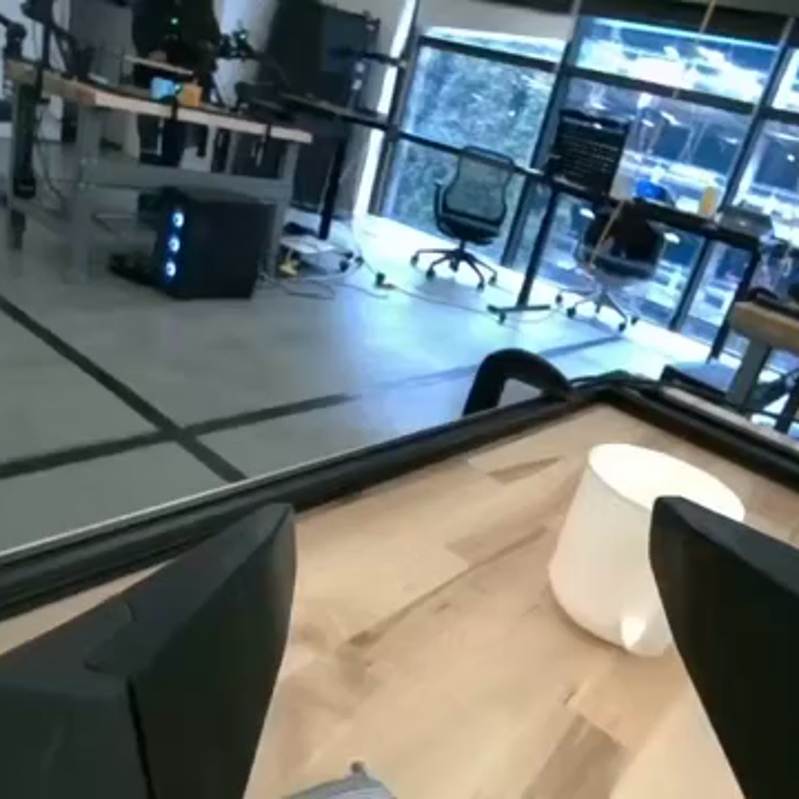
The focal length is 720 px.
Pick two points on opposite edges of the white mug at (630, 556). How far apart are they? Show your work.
Actual span ≈ 11.1 cm
Edges: (592, 632), (679, 460)
Span in pixels = √((679 - 592)² + (632 - 460)²) = 193 px
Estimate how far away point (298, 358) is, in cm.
311.0
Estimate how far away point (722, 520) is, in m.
0.095
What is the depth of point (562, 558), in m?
0.410
